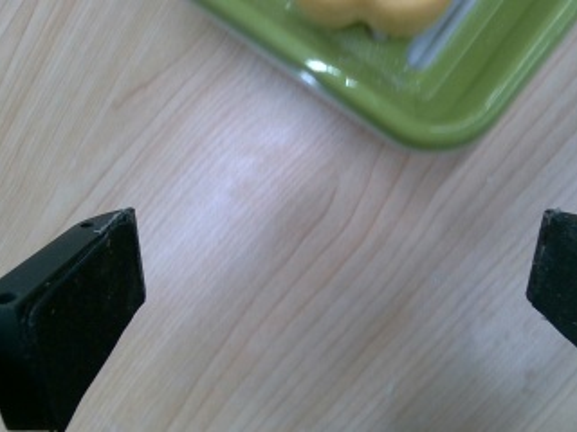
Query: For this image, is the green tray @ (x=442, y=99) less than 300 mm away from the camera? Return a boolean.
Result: True
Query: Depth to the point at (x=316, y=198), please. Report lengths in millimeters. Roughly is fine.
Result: I'd say 158 mm.
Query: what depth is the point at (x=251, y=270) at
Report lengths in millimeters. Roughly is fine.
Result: Around 166 mm.
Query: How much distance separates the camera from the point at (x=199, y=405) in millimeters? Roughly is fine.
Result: That's 180 mm.
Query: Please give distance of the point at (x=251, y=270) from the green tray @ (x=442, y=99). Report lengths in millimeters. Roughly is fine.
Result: About 99 mm, straight-line.
